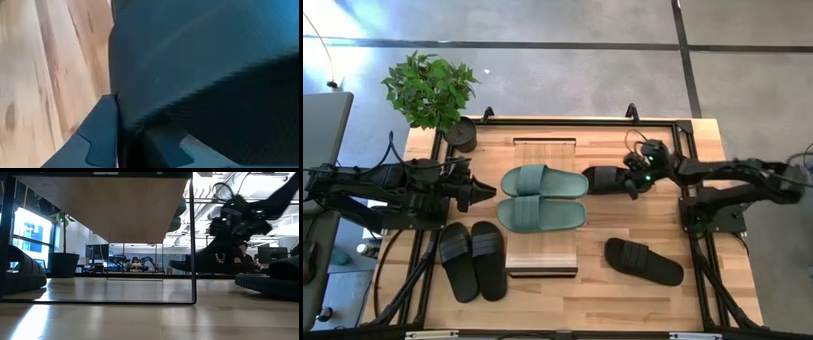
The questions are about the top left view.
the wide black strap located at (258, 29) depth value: 8 cm
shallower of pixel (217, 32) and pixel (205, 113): pixel (217, 32)
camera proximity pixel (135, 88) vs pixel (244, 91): pixel (135, 88)
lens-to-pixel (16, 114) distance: 30 cm
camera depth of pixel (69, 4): 31 cm
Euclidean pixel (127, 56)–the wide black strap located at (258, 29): 4 cm
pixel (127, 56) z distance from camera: 10 cm
